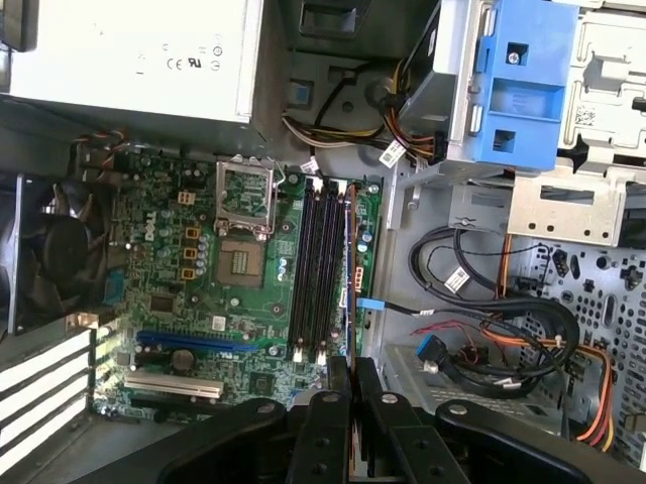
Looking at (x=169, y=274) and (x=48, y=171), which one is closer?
(x=48, y=171)

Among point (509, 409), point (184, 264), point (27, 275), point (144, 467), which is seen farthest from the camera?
point (184, 264)

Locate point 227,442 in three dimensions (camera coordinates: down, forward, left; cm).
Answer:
(4.6, 9.3, 2.2)

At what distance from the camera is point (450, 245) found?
0.373 metres

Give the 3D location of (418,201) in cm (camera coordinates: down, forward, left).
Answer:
(-3.9, 34.7, -8.2)

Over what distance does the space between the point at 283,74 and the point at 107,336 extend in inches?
11.01

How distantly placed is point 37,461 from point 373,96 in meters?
0.401

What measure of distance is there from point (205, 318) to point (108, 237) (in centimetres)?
10.9

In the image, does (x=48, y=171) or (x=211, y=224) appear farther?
(x=211, y=224)

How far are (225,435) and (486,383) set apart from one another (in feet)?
0.783

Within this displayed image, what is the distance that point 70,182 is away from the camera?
26.0cm

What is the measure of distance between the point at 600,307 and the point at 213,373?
319 millimetres

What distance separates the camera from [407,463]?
0.266ft

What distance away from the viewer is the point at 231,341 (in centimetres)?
36.4

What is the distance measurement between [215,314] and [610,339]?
1.004ft

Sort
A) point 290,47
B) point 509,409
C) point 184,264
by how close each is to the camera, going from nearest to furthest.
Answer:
1. point 509,409
2. point 290,47
3. point 184,264

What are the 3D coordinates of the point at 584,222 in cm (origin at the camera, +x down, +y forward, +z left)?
(-1.3, 21.2, -14.0)

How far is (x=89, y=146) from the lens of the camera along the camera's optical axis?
0.295 meters

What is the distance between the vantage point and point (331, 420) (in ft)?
0.331

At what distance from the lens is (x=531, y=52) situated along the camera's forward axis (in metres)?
0.197

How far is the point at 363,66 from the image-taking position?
0.352 meters

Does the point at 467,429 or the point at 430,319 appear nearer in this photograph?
the point at 467,429

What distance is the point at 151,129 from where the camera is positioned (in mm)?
268
